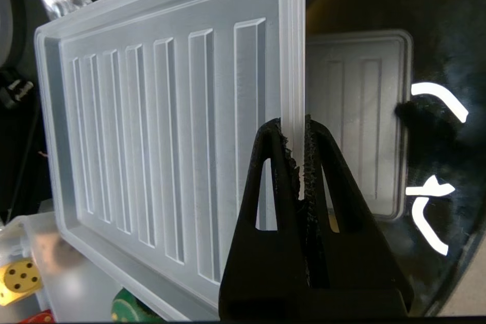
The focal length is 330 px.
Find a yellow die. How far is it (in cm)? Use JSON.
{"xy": [14, 281], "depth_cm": 47.7}
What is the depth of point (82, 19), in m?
0.230
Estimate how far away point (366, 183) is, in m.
0.225
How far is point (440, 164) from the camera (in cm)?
20.0
